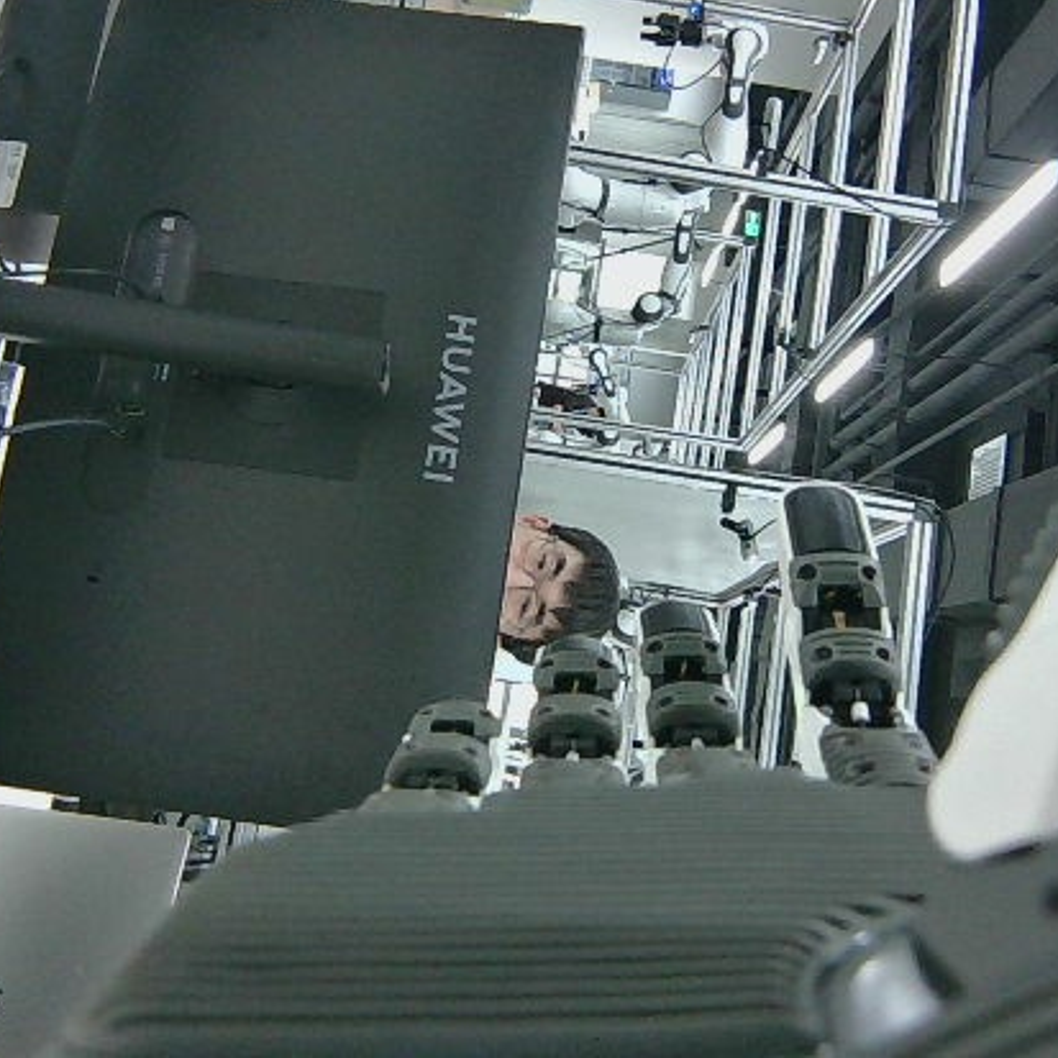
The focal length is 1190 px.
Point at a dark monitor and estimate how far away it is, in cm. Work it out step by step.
Location: (234, 590)
Opposite edges: (206, 812), (325, 7)
Size in the image = √((325 - 206)² + (812 - 7)²) = 814 px
Real size ≈ 51.9 cm
Depth = focal length × real size / size in the image = 1190 × 51.9 / 814 = 75.9 cm
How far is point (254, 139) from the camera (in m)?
0.77
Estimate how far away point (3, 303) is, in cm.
64.8
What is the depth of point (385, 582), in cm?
71.0
